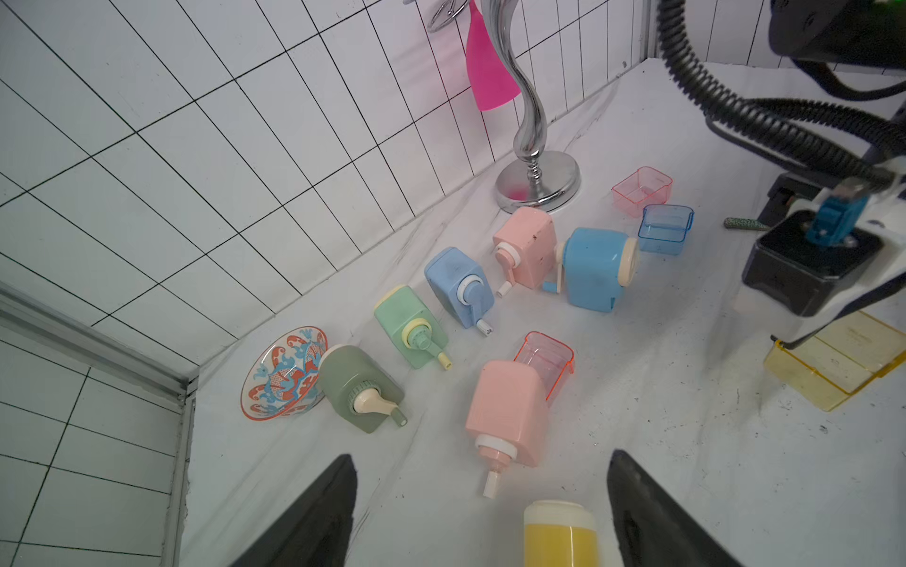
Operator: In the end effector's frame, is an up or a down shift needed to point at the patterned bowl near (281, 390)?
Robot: Shift down.
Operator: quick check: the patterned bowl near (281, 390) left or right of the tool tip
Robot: Pretty sure it's left.
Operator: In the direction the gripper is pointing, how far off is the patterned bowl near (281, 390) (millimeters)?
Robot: 257 mm or so.
